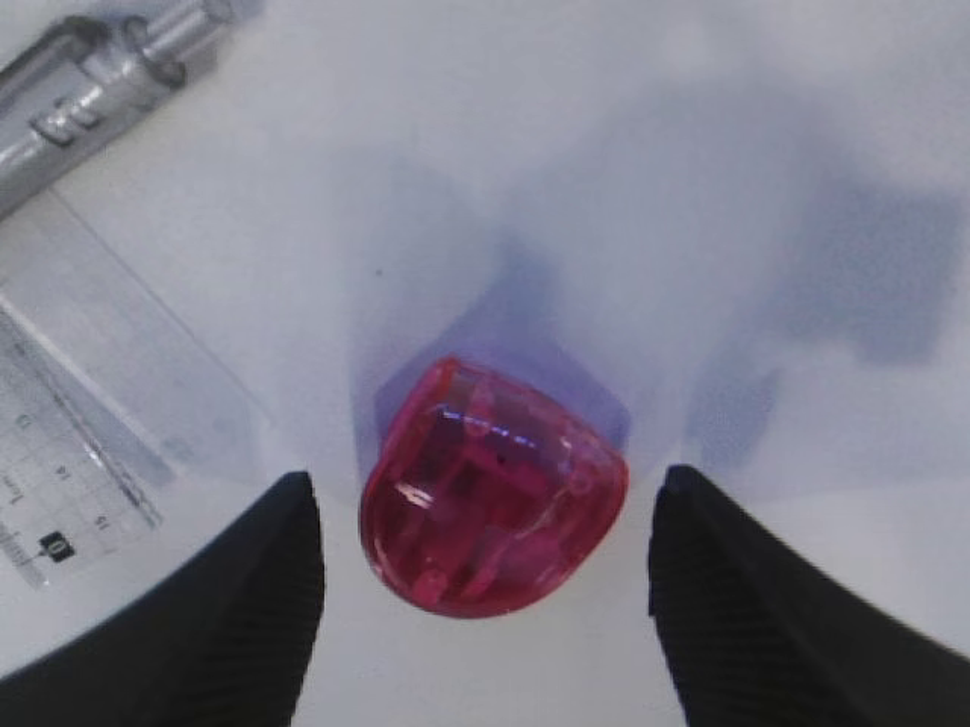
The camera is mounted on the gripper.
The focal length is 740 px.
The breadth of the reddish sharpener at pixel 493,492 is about 1.4 inches.
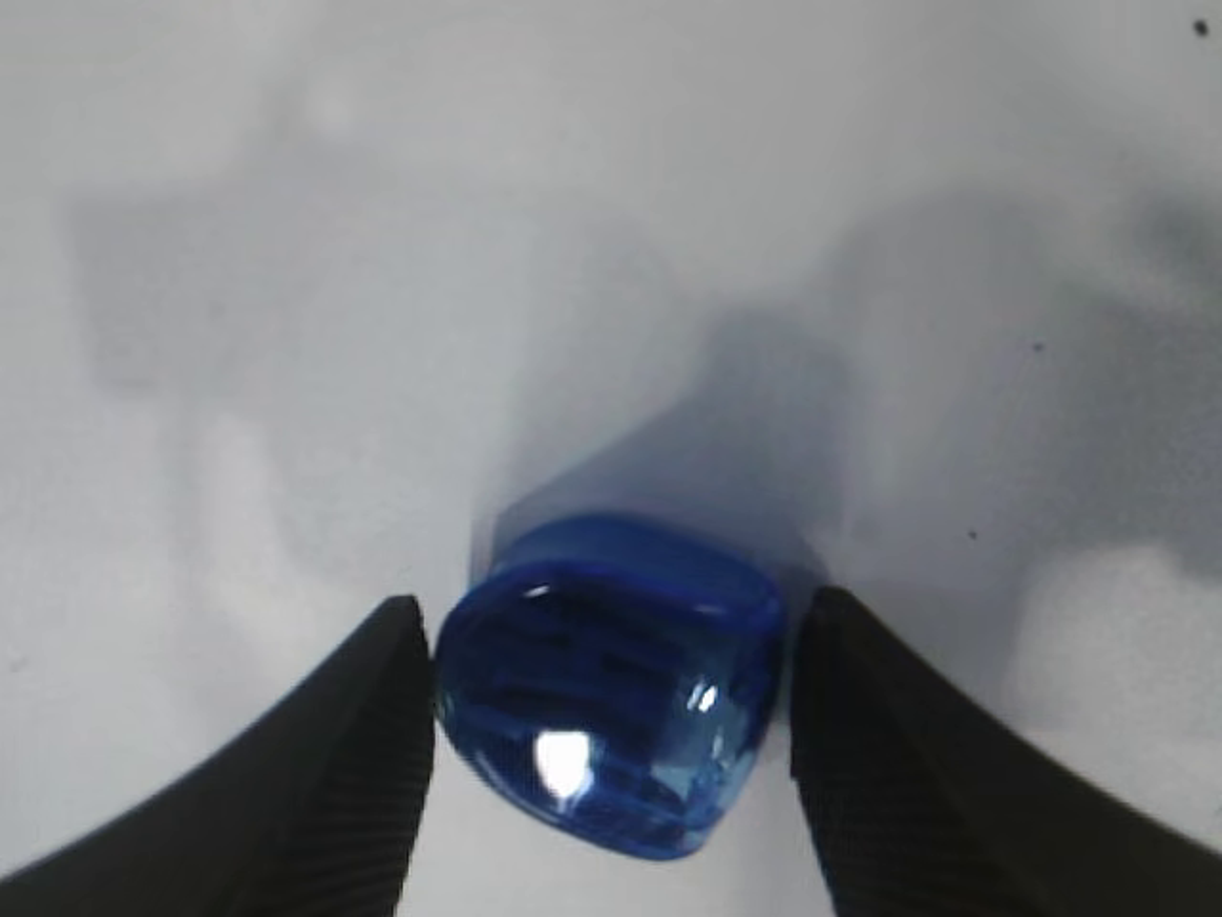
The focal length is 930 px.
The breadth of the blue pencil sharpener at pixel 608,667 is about 1.5 inches.
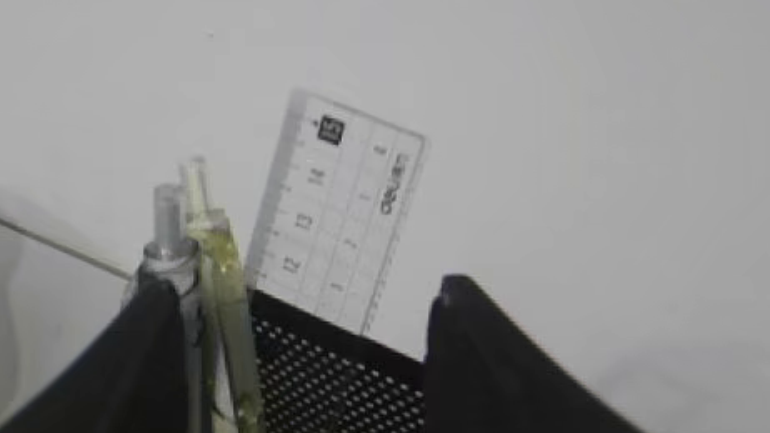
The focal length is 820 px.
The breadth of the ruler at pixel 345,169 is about 1.1 inches.
